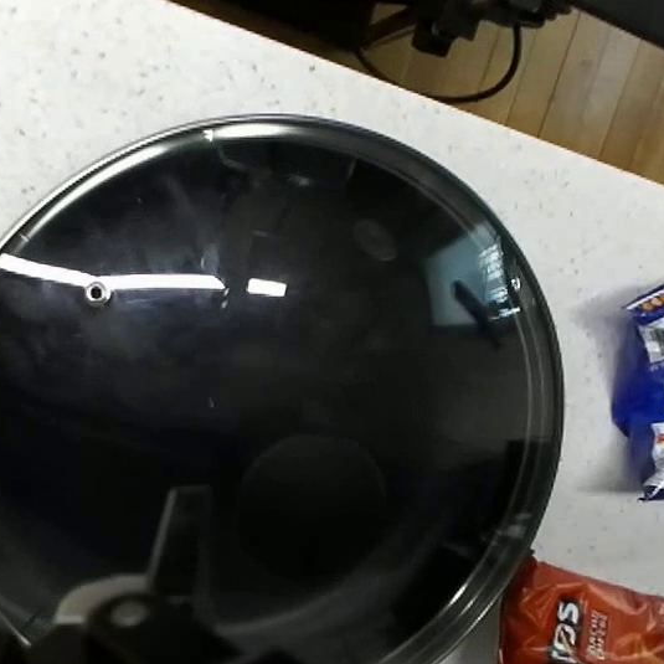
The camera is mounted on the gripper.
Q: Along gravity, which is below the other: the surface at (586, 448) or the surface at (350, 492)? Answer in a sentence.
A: Of the surface at (586, 448) and the surface at (350, 492), the surface at (586, 448) is lower.
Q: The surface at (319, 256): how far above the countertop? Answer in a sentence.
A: The surface at (319, 256) is 5.2 cm above the countertop.
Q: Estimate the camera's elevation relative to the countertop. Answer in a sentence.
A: The lens's height over the countertop is 41.0 cm.
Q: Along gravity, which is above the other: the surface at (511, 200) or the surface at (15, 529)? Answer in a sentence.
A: Of the surface at (511, 200) and the surface at (15, 529), the surface at (15, 529) is higher.
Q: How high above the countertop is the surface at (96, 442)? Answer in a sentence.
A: The surface at (96, 442) is 5.6 cm above the countertop.
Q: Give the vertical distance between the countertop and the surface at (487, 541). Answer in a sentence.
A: Measured up from the countertop, the surface at (487, 541) is at 4.5 cm.
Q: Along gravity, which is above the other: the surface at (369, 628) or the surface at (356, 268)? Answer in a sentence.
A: The one that's higher is the surface at (356, 268).
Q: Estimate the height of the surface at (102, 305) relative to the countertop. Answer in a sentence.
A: The surface at (102, 305) is 5.4 cm above the countertop.
